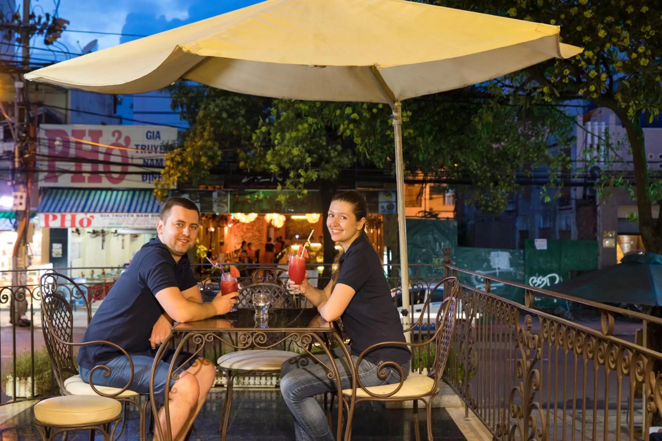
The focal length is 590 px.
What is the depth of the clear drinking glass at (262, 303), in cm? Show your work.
Endpoints: (261, 292), (261, 317)
True span ≈ 13.9 cm
Span in the image = 317 - 292 = 25 px
Depth = focal length · true span / span in the image = 590 · 13.9 / 25 = 328.0 cm
